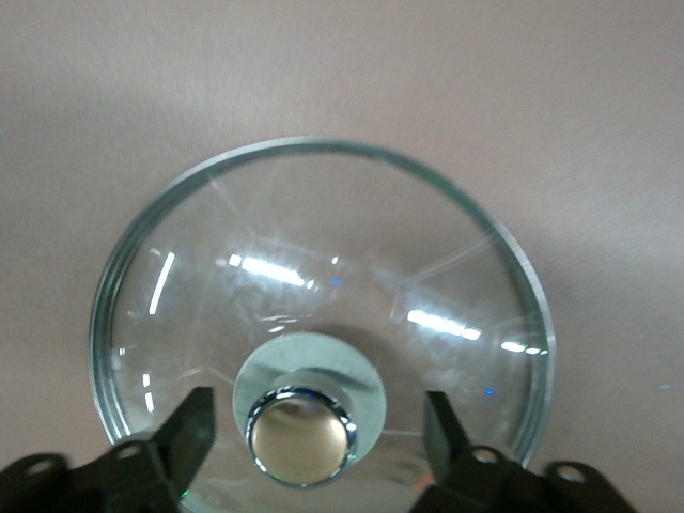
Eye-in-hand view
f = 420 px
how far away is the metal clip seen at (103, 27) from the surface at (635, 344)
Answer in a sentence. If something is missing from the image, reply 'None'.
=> None
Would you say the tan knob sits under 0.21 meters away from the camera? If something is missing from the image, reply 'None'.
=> Yes
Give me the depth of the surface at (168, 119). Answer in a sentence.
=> The camera is separated from the surface at (168, 119) by 0.202 meters.
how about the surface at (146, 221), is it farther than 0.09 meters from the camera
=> Yes
